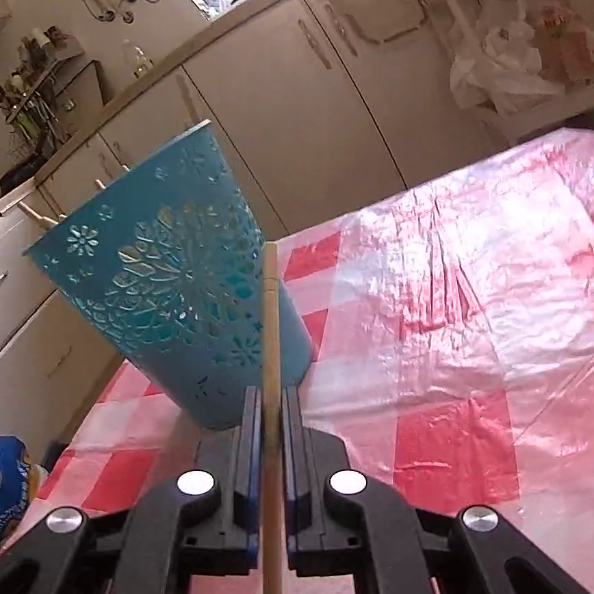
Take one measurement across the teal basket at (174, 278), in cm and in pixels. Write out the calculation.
Real size ≈ 10.3 cm
Edge pixels: (115, 347), (262, 238)
Size in pixels = √((262 - 115)² + (347 - 238)²) = 183 px
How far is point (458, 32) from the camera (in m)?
0.616
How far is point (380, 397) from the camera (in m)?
0.210
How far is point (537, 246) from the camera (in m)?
0.223
